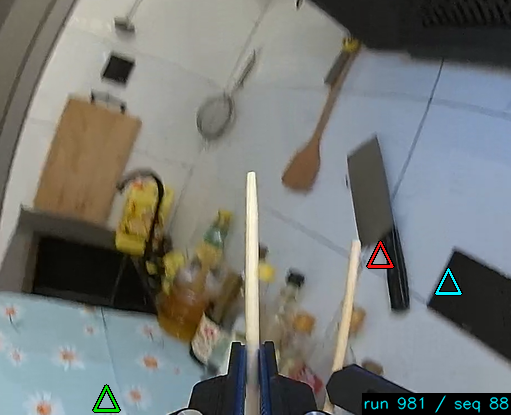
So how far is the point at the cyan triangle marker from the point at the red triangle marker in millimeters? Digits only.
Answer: 126
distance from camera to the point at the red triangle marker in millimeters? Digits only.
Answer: 506
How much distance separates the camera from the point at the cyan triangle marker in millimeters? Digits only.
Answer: 398
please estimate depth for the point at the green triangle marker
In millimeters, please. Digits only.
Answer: 411
